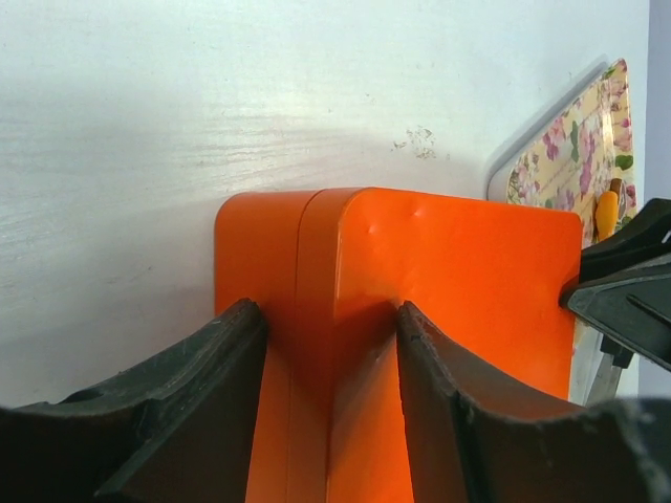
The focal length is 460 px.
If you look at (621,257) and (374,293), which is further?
(621,257)

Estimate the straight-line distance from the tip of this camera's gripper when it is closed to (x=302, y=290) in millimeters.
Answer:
20

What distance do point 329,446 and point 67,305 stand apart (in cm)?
9.0

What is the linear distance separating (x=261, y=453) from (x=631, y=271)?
0.727 ft

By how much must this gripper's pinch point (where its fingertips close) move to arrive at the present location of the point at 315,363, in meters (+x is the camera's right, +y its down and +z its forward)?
(-0.003, 0.013, -0.021)

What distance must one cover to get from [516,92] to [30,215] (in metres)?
0.316

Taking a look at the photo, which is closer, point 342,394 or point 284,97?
point 342,394

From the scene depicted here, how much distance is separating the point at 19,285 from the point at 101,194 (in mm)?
35

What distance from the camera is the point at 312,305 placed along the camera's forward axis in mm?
129

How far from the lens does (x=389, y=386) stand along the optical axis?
14.3 centimetres

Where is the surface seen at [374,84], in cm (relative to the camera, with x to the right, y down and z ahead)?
(2.0, -8.3, 22.5)

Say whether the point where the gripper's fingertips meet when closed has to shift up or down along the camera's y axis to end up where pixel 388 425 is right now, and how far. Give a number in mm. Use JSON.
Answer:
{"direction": "down", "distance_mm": 37}

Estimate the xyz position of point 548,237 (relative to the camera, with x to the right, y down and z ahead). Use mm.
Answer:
(107, -7, 226)

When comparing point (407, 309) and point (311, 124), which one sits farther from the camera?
point (311, 124)

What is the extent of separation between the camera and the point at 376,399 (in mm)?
139

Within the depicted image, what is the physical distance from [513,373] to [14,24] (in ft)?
0.742

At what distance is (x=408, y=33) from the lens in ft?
0.787

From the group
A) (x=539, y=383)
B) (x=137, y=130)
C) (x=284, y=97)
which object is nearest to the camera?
(x=137, y=130)

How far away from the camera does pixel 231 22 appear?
0.169m

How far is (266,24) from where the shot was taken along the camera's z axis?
18.0 centimetres

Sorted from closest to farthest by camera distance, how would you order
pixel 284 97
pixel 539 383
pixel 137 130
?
pixel 137 130 → pixel 284 97 → pixel 539 383

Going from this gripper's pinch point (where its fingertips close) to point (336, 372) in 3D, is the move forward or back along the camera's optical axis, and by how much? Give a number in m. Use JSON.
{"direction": "back", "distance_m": 0.025}

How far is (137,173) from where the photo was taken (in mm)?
150

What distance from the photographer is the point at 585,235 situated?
1.471 feet

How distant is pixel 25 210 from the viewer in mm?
129

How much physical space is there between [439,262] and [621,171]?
0.464 m

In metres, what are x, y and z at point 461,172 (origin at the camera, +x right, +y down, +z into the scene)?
(0.080, -0.050, 0.287)
